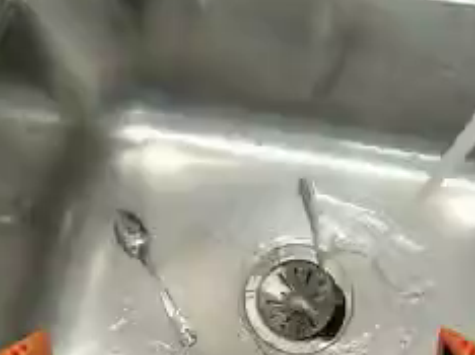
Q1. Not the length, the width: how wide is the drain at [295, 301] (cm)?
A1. 10.8 cm

